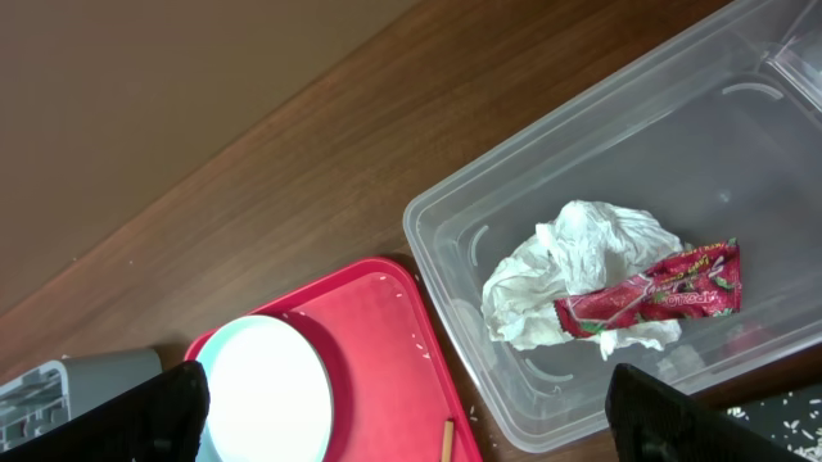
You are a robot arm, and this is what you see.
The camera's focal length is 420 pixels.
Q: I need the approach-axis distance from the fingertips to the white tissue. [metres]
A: About 0.22 m
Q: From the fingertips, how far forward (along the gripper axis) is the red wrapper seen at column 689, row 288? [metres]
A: About 0.18 m
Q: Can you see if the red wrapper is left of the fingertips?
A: No
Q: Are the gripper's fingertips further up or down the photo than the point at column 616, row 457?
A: Up
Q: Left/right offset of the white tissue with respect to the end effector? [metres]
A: 0.15 m to the right
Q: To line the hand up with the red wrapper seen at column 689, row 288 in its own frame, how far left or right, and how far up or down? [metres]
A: 0.20 m to the right, 0.09 m down
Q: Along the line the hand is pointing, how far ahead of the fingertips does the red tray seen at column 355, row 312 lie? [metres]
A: About 0.27 m
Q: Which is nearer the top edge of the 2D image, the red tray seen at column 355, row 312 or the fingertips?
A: The red tray seen at column 355, row 312
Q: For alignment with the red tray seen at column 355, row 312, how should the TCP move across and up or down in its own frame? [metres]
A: 0.05 m to the left, 0.18 m down
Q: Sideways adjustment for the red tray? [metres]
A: 0.05 m to the left
